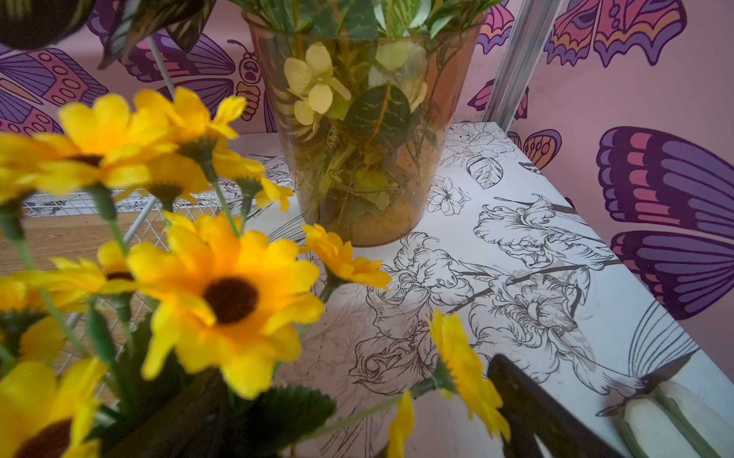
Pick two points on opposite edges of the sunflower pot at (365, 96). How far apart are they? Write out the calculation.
Actual size ≈ 16.6 cm
Edges: (356, 245), (366, 21)
Size in pixels = √((366 - 356)² + (245 - 21)²) = 224 px
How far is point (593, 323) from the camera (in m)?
0.20
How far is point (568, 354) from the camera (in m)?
0.19
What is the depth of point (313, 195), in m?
0.23
